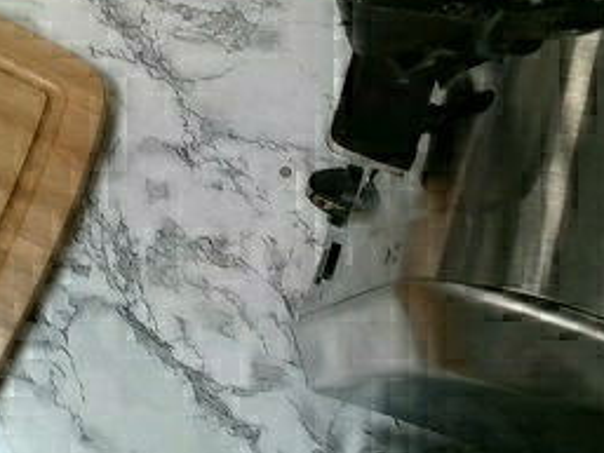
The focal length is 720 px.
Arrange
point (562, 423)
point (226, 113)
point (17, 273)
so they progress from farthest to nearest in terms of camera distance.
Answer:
point (226, 113)
point (17, 273)
point (562, 423)

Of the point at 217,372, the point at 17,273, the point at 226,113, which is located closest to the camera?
the point at 17,273

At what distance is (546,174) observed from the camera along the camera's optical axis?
0.19m

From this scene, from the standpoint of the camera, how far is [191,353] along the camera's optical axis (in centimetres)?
33.7

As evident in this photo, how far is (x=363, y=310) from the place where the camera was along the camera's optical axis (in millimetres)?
232

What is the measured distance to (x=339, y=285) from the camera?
270 mm

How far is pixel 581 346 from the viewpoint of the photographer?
0.589 ft

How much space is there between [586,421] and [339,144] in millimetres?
102

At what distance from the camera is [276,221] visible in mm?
358

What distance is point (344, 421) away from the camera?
342 mm

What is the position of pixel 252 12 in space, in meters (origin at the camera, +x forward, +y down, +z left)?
(0.378, -0.112, 0.026)

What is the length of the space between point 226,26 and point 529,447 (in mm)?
244

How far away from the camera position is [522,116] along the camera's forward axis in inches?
7.59

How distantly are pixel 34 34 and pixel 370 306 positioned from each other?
21.5 cm

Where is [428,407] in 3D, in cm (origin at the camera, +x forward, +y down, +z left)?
(26.4, 6.5, -4.6)

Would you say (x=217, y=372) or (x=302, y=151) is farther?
(x=302, y=151)

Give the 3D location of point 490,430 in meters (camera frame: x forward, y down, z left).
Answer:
(0.273, 0.076, -0.070)

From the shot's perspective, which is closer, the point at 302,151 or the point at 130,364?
the point at 130,364

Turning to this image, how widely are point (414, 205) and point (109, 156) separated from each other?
18.8cm

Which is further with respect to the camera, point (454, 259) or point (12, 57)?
point (12, 57)

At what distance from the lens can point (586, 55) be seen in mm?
192

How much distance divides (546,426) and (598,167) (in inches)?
3.36
